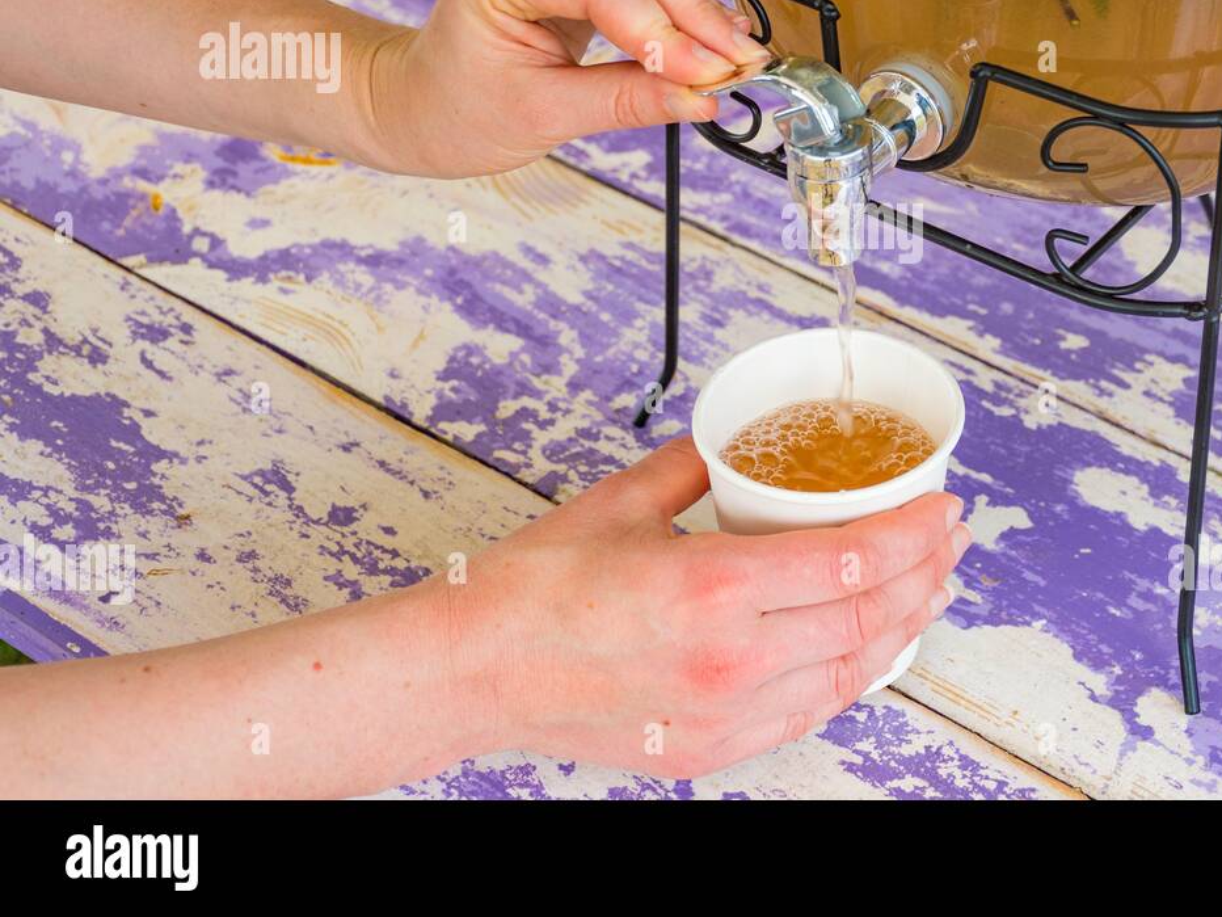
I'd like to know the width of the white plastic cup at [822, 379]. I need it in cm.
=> About 7.6 cm, judging by the image.
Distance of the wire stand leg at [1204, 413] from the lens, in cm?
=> Somewhere near 79.8 cm.
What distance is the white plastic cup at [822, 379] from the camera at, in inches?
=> It's 32.1 in away.
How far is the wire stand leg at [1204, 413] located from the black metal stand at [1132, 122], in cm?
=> ~10.3 cm
